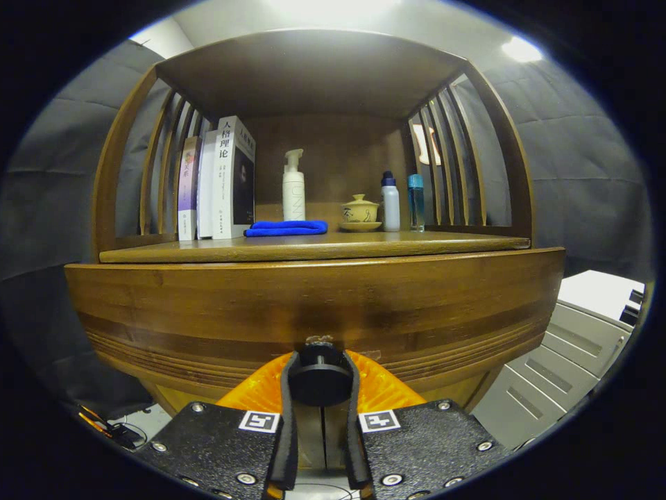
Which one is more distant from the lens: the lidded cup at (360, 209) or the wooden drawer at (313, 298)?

the lidded cup

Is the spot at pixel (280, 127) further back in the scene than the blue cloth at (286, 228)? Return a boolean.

true

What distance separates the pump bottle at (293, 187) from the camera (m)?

0.424 metres

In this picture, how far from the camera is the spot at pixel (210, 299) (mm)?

142 millimetres

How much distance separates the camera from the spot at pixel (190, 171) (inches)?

13.4 inches

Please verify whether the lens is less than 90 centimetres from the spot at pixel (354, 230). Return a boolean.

true

